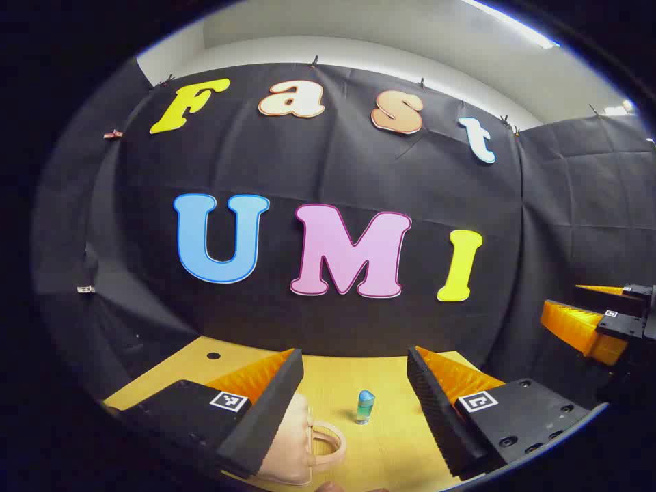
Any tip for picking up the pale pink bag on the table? Grip it gently by its handle and lift slowly so it doesn't swing.
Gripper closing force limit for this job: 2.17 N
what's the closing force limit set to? The closing force limit is 2.17 N.
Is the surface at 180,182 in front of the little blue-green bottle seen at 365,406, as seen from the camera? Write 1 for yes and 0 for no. 0
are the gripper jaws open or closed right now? The gripper is open.
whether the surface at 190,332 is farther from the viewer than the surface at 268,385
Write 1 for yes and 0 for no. 1
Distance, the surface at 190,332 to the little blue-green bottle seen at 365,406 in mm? 754
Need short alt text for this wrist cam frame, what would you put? Gripper facing "Fast UMI" letters
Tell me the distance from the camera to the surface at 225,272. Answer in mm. 658
